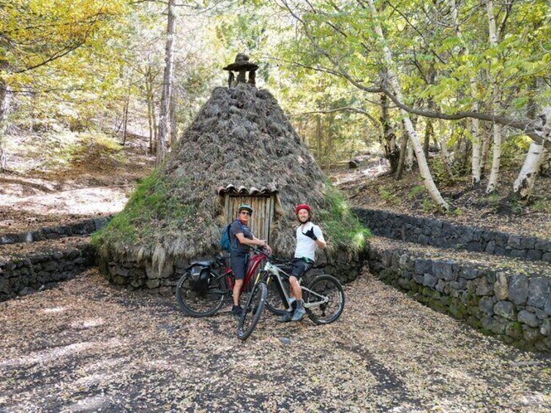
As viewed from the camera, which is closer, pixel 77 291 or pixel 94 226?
pixel 77 291

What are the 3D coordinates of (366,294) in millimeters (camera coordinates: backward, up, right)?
(-6985, -1690, 1740)

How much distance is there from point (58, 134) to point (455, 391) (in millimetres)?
13746

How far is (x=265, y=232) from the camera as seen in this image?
7235mm

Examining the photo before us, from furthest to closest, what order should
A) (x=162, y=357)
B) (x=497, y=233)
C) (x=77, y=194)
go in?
(x=77, y=194) → (x=497, y=233) → (x=162, y=357)

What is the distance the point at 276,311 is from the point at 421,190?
380 inches

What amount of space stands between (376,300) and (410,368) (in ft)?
8.29

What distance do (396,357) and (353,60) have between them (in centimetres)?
543

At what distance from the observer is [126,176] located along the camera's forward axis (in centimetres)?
1861

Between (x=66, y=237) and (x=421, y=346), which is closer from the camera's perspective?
(x=421, y=346)

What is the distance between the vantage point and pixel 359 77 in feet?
33.2

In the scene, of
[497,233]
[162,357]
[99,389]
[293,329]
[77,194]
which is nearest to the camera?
[99,389]

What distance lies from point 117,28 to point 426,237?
38.2 ft

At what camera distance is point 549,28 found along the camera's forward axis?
23.1 feet

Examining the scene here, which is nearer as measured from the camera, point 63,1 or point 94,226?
point 63,1

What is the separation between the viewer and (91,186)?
16.1 m

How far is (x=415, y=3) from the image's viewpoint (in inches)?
318

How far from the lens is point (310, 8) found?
9805 millimetres

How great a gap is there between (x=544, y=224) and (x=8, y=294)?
417 inches

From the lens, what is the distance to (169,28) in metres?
13.5

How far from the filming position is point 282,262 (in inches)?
219

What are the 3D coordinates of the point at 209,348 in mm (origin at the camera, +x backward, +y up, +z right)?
(-4594, -1810, -843)

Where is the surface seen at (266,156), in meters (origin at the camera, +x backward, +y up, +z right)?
(-8.39, 1.17, -0.21)
